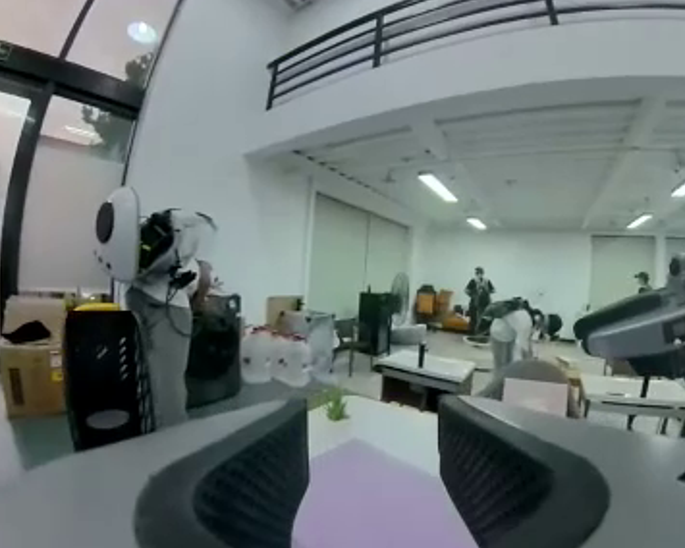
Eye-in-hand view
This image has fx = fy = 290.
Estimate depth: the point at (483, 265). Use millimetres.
5866 millimetres.
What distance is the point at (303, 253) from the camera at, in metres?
4.19 metres.
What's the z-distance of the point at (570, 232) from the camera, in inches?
192 inches.
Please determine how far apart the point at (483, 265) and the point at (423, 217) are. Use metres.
1.78 metres.
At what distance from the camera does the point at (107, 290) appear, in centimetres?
245 centimetres.
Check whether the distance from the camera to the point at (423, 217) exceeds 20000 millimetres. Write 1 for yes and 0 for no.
0
